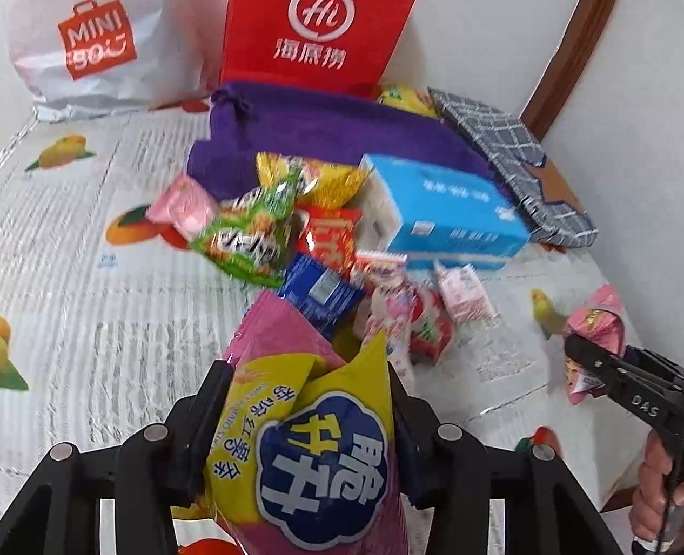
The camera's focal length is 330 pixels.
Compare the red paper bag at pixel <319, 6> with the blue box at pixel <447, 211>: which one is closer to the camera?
For the red paper bag at pixel <319, 6> versus the blue box at pixel <447, 211>, closer to the camera is the blue box.
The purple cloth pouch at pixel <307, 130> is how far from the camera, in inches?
The distance between the lens and the purple cloth pouch at pixel <307, 130> is 15.0in.
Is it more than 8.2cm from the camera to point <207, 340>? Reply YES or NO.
YES
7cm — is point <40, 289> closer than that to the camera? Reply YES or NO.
NO
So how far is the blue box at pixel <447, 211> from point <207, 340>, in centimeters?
The 3D distance between the blue box at pixel <447, 211> and point <207, 340> comes to 19.6cm.
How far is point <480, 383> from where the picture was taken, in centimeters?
The camera is separated from point <480, 383> by 22.1cm.
